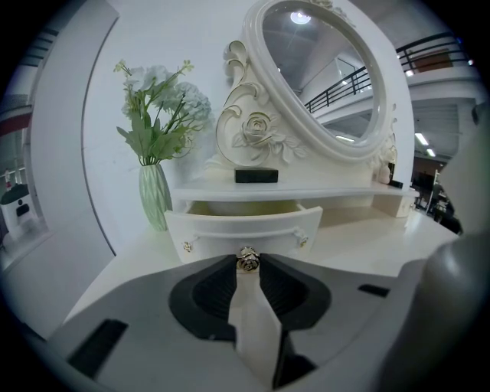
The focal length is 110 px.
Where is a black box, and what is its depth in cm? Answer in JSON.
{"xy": [256, 176], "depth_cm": 16.0}
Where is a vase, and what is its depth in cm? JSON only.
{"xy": [155, 197], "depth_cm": 16.4}
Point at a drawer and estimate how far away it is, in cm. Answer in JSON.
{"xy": [245, 230], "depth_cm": 10.6}
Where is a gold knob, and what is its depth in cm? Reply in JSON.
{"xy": [246, 259], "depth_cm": 9.8}
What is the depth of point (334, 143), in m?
0.224
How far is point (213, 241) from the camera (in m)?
0.108
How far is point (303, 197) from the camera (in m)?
0.132
